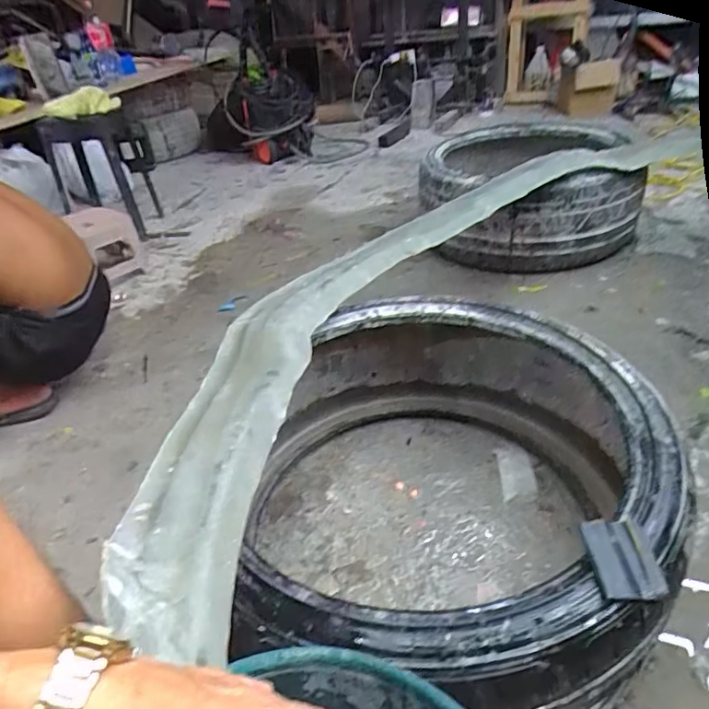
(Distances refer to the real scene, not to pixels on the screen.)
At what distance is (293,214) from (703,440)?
162.8cm

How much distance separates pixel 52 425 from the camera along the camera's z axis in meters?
1.149

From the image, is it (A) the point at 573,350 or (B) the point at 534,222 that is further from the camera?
(B) the point at 534,222

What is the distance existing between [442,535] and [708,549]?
378mm

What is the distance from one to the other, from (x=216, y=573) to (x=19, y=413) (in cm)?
97.6

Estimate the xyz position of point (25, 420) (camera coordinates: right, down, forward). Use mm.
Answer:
(-726, 145, 1176)

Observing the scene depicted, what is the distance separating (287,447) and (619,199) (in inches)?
42.92

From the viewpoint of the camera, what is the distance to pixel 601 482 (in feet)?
2.733

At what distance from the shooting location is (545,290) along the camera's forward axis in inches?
55.77

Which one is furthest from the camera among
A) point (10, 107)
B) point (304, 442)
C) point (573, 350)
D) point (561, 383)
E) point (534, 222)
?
point (10, 107)

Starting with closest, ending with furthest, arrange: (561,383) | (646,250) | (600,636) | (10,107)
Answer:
(600,636) < (561,383) < (646,250) < (10,107)

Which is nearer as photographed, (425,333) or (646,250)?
(425,333)

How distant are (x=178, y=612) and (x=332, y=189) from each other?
2.226m

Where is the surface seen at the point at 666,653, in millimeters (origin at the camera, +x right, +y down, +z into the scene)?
(382, 366, 654)

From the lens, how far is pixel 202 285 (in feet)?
5.483

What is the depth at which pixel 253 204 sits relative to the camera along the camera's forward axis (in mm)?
2465

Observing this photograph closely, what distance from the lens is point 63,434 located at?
1114mm

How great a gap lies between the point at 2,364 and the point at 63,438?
189mm

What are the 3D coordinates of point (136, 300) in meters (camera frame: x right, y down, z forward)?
(-0.652, -0.161, 1.597)

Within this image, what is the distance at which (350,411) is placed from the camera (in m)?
1.042

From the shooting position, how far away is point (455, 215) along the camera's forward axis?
45.21 inches

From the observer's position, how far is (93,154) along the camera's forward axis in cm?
191.2

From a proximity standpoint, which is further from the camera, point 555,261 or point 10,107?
point 10,107
